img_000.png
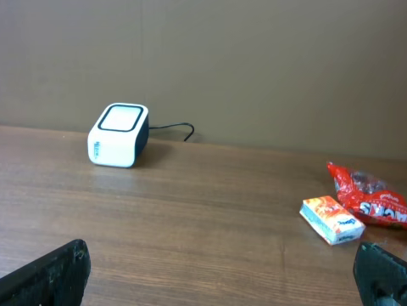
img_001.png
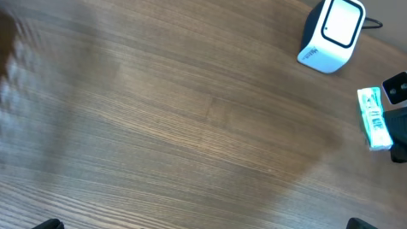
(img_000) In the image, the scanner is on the left.
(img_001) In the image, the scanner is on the right.
